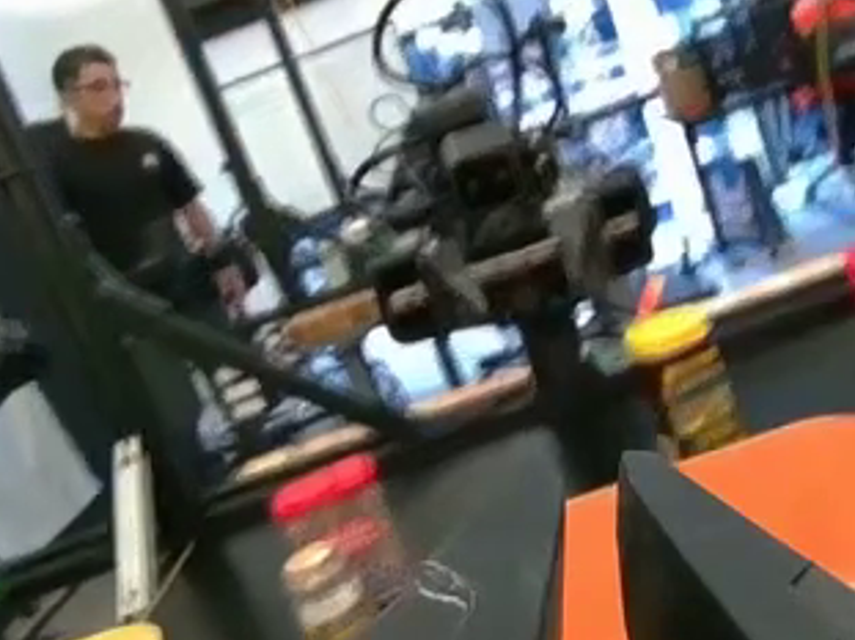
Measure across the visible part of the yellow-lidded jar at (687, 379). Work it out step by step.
True size ≈ 4.8 cm
Edge pixels: (646, 393), (724, 367)
Size in the image = √((724 − 646)² + (393 − 367)²) = 82 px
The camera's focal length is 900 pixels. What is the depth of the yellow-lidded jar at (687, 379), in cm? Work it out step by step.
Depth = focal length × true size ÷ size in the image = 900 × 4.8 ÷ 82 = 52.7 cm
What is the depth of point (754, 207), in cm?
374.1
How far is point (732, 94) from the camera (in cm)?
368.2
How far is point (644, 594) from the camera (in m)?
0.090
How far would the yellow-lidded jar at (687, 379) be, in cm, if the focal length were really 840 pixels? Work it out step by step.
Depth = focal length × true size ÷ size in the image = 840 × 4.8 ÷ 82 = 49.2 cm
